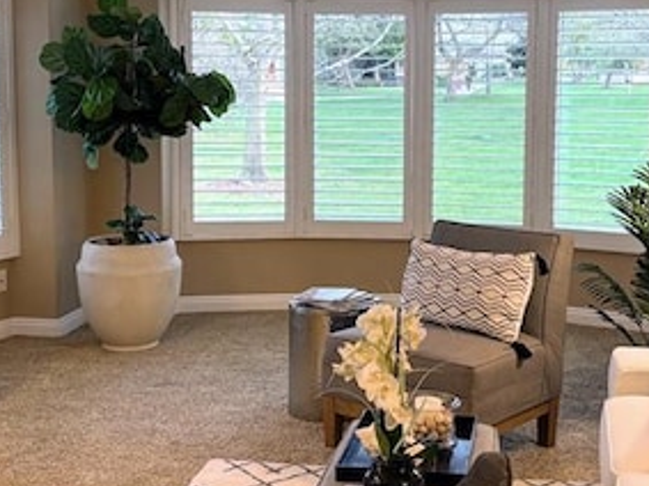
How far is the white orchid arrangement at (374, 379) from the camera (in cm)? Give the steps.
Edges: (383, 301), (375, 456)
Real size ≈ 38.9 cm
Apparent size = √((383 − 375)² + (456 − 301)²) = 155 px
Focal length ≈ 970 px
Depth = focal length × real size ÷ apparent size = 970 × 38.9 ÷ 155 = 243.4 cm
